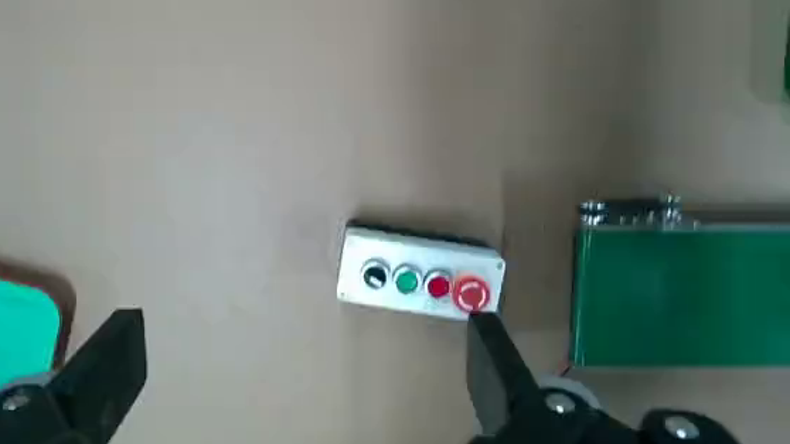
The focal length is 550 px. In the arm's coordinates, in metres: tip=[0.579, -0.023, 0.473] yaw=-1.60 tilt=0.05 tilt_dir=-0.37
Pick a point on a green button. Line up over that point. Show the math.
Green button: at (408, 282)
Spot straight below the gripper: (332, 152)
Error right in the picture ≈ 0.079 m
Error up in the picture ≈ -0.128 m
Picture right, in the arm's axes = (cos(yaw), sin(yaw)) = (cos(-1.60), sin(-1.60)) = (-0.029, -1.000)
Picture up, in the arm's axes = (-sin(yaw), cos(yaw)) = (1.000, -0.029)
Move = error right × picture right + error up × picture up = 0.079 × (-0.029, -1.000) + (-0.128) × (1.000, -0.029) = (-0.130, -0.075) m
Target = tip + move = (0.579, -0.023) + (-0.130, -0.075) = (0.449, -0.098) m
Length of the move = √((-0.130)² + (-0.075)²) = 0.150 m
Lined up to begin with (within 0.02 m)? 0.150 ≥ 0.02, so no
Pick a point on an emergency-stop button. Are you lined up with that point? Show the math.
Emergency-stop button: at (470, 290)
Spot straight below the gripper: (332, 152)
Error right in the picture ≈ 0.142 m
Error up in the picture ≈ -0.134 m
Picture right, in the arm's axes = (cos(yaw), sin(yaw)) = (cos(-1.60), sin(-1.60)) = (-0.029, -1.000)
Picture up, in the arm's axes = (-sin(yaw), cos(yaw)) = (1.000, -0.029)
Move = error right × picture right + error up × picture up = 0.142 × (-0.029, -1.000) + (-0.134) × (1.000, -0.029) = (-0.138, -0.138) m
Target = tip + move = (0.579, -0.023) + (-0.138, -0.138) = (0.441, -0.161) m
Length of the move = √((-0.138)² + (-0.138)²) = 0.195 m
Lined up (within 0.02 m)? 0.195 ≥ 0.02, so no
